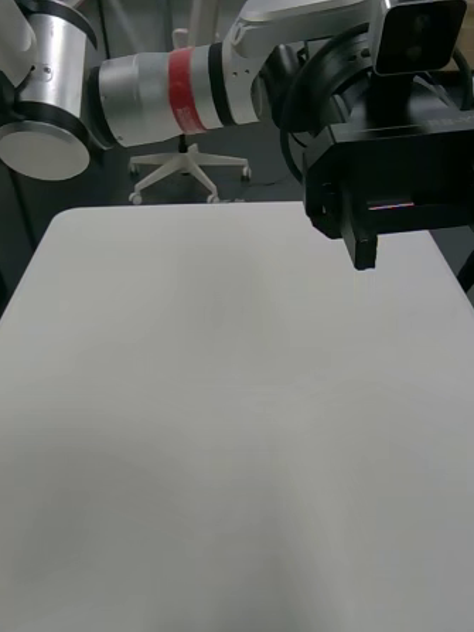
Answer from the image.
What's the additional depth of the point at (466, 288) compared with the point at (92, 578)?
Around 31.5 in.

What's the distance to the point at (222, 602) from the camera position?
Around 18.8 in.

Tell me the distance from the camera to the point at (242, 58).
Around 17.4 in.

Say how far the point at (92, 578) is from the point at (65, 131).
Around 15.4 in.

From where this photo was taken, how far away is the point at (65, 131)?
Around 17.5 in.

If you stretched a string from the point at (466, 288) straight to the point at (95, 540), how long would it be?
Around 41.9 in.

